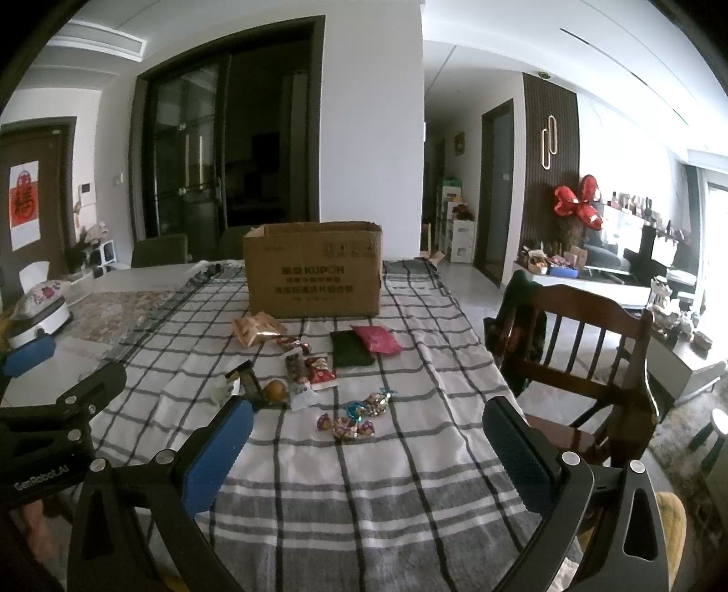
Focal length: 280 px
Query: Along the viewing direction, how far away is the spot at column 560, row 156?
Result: 1.87 meters
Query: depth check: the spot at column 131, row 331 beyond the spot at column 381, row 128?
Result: No
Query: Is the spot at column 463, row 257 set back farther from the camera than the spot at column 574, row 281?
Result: Yes
